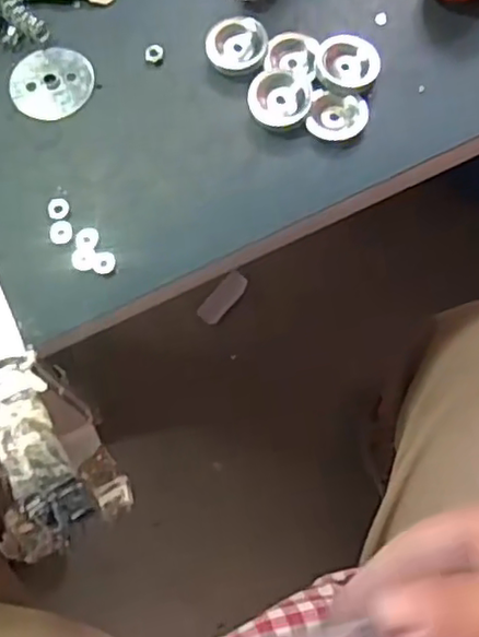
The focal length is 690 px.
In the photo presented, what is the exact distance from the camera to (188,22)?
1.301 feet

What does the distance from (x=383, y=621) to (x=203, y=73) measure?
292mm

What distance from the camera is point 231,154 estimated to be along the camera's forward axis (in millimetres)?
374

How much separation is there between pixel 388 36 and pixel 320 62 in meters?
0.051

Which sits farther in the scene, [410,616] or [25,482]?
[25,482]

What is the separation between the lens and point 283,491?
922 millimetres

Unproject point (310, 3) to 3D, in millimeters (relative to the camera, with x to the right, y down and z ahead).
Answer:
(42, -189, 399)

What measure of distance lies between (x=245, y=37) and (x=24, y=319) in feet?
0.649

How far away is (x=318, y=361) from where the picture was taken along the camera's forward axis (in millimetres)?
940

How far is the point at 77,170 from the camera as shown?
1.218ft

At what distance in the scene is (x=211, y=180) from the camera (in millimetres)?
371

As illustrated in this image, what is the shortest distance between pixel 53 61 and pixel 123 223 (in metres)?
0.111

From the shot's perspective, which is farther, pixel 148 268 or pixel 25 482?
pixel 148 268

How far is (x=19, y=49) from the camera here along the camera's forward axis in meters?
0.393

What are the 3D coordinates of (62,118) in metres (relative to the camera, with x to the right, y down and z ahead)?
(-0.099, -0.112, 0.381)

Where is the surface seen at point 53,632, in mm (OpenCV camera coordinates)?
(-130, 218, 506)

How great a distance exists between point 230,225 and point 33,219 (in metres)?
0.104

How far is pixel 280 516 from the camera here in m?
0.916

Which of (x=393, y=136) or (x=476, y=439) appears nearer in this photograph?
(x=393, y=136)

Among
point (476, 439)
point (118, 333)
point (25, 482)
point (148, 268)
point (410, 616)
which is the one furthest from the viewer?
point (118, 333)

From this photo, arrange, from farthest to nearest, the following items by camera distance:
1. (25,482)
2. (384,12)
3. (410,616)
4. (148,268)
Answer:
(384,12) → (148,268) → (25,482) → (410,616)

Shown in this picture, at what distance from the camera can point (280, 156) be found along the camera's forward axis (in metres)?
0.374

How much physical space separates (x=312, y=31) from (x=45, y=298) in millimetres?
215
